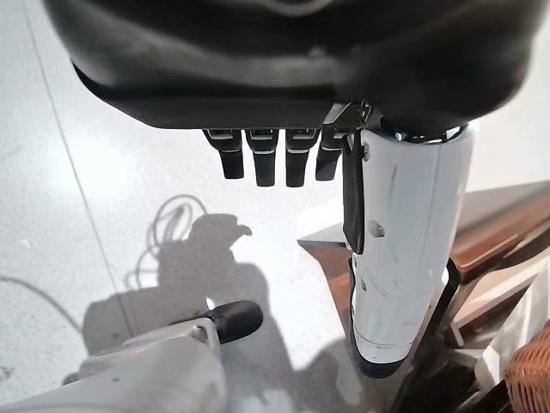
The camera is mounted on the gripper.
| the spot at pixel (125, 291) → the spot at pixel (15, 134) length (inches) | 14.8 |
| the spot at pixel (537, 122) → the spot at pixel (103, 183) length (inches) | 49.9 |
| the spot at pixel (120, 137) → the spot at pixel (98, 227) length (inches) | 7.6 |
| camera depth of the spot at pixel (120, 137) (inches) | 23.1 |
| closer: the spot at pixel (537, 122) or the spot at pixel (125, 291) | spot at pixel (125, 291) |
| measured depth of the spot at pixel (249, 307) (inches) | 21.6 |
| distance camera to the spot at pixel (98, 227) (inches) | 20.8 |
